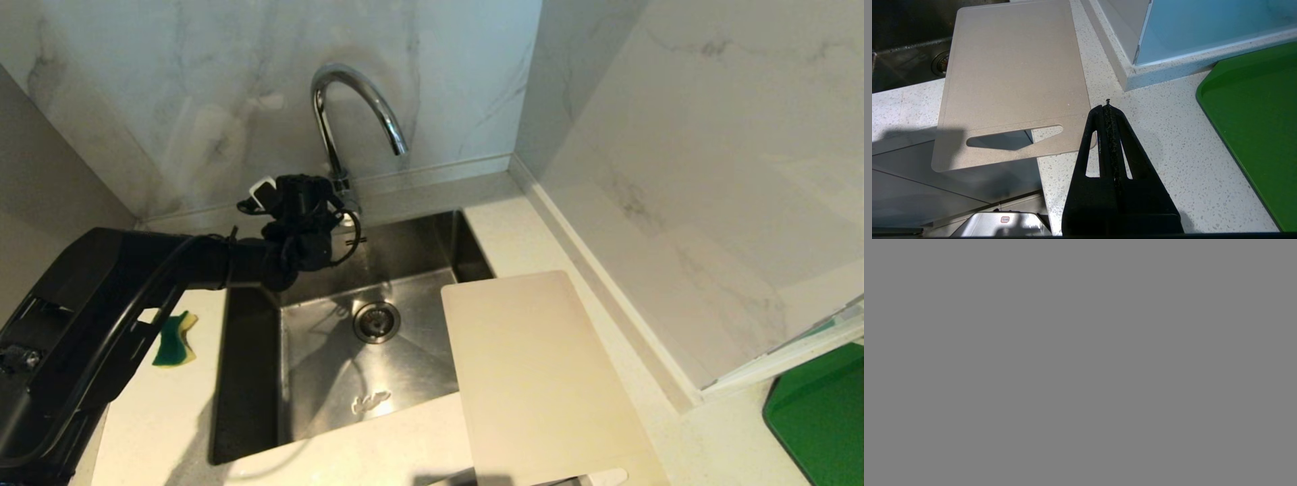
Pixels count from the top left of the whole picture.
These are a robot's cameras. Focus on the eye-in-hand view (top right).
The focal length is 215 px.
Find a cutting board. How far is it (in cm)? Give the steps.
Pixel: (1014, 76)
Edges: (943, 90), (1084, 76)
Apparent size = √((1084 - 943)² + (90 - 76)²) = 142 px
Actual size ≈ 24.8 cm
Depth = focal length · actual size / apparent size = 215 · 24.8 / 142 = 37.5 cm
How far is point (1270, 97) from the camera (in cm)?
35.6
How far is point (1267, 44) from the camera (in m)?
0.364
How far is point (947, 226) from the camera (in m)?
1.089
